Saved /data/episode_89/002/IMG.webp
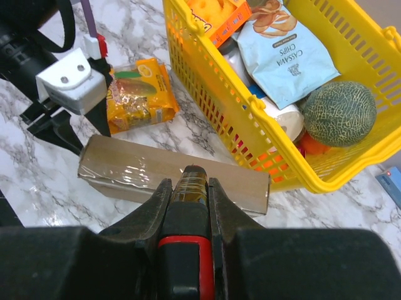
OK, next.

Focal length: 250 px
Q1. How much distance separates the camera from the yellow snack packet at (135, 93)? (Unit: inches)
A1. 19.6

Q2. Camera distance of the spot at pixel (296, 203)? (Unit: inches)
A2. 21.5

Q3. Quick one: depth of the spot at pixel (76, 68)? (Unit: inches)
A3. 8.9

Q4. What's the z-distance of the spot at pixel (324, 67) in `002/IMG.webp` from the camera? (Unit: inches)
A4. 20.0

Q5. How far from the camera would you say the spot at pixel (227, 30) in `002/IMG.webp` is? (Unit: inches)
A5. 18.1

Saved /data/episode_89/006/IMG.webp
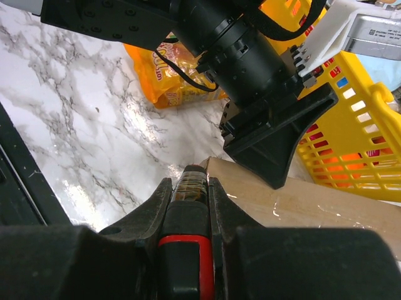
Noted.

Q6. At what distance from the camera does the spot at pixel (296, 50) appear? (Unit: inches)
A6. 8.5

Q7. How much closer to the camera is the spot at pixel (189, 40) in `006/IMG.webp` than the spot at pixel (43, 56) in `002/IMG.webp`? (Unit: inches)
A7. 3.2

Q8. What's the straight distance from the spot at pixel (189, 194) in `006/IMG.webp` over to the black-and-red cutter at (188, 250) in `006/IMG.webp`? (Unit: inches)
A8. 1.6

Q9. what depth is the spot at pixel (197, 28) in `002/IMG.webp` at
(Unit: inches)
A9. 14.2

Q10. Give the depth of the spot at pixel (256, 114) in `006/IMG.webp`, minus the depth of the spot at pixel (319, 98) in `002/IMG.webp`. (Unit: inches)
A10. -8.7

